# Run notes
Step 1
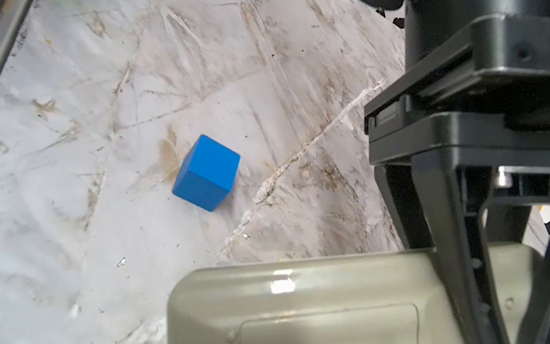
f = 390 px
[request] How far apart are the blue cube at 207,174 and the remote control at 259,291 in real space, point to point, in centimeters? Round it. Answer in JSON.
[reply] {"answer_cm": 14}
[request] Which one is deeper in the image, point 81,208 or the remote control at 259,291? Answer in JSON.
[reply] {"answer": "point 81,208"}
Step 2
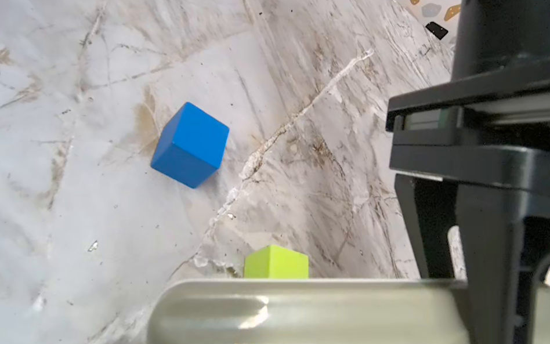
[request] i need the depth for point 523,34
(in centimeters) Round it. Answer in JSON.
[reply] {"answer_cm": 10}
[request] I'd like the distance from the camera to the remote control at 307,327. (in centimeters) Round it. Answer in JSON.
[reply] {"answer_cm": 10}
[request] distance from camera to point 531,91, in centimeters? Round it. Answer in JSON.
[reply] {"answer_cm": 8}
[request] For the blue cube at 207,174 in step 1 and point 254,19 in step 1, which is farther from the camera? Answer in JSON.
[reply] {"answer": "point 254,19 in step 1"}
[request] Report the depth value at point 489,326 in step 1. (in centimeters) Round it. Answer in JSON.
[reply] {"answer_cm": 11}
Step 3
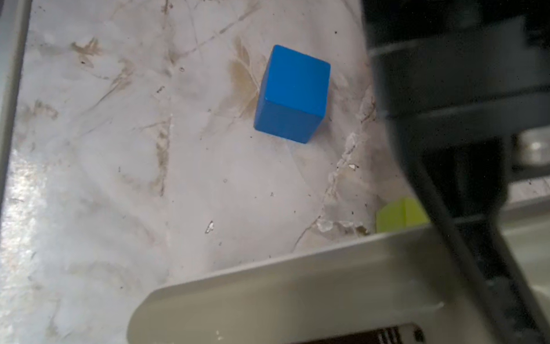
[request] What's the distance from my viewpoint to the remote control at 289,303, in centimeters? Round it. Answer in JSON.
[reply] {"answer_cm": 9}
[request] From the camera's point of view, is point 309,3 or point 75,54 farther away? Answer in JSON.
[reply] {"answer": "point 309,3"}
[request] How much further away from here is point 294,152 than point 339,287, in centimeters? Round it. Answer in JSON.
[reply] {"answer_cm": 12}
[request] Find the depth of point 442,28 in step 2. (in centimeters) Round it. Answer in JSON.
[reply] {"answer_cm": 75}
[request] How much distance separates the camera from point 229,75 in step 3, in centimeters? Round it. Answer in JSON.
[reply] {"answer_cm": 21}
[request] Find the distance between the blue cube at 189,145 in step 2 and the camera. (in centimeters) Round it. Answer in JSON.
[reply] {"answer_cm": 22}
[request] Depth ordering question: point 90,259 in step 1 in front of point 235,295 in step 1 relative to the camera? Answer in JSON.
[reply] {"answer": false}
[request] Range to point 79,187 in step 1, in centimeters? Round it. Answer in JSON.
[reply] {"answer_cm": 24}
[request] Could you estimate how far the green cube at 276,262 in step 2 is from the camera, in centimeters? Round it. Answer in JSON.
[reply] {"answer_cm": 23}
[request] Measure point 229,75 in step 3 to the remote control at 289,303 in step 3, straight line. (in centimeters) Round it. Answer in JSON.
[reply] {"answer_cm": 15}
